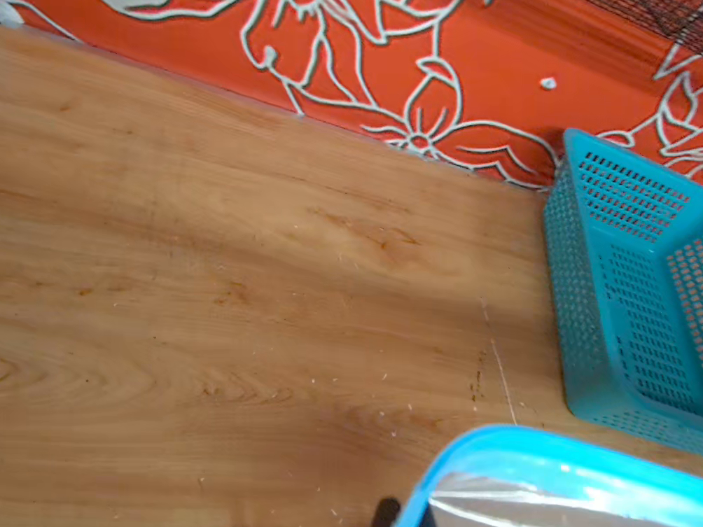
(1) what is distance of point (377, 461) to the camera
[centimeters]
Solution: 38.1 centimeters.
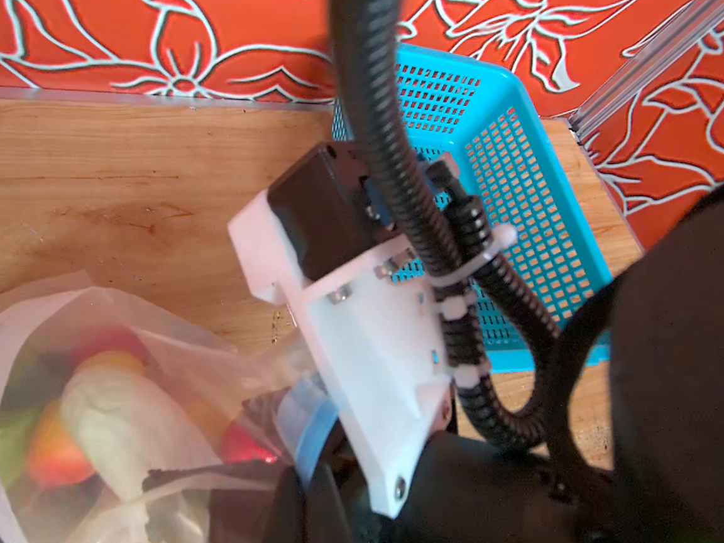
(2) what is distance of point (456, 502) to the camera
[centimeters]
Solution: 11.9 centimeters.
